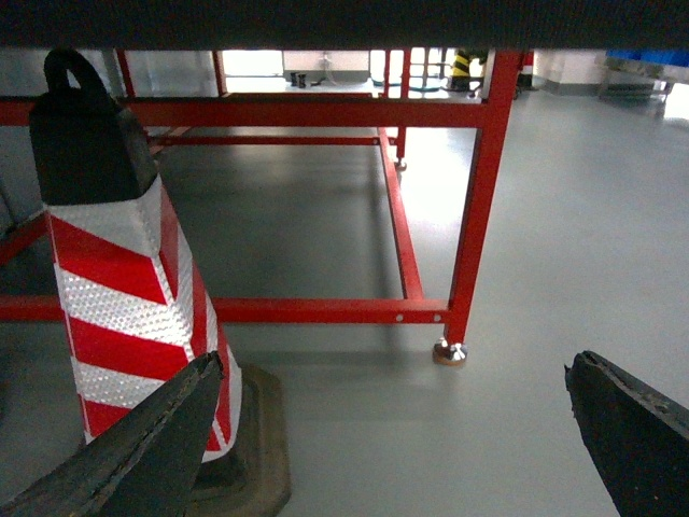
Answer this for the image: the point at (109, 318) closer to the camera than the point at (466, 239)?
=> yes
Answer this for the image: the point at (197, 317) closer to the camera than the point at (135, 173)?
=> no
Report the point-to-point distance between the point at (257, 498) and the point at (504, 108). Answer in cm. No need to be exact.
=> 72
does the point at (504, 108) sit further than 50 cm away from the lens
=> yes
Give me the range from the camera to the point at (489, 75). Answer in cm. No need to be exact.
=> 65
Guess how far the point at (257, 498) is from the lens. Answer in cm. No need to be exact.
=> 67
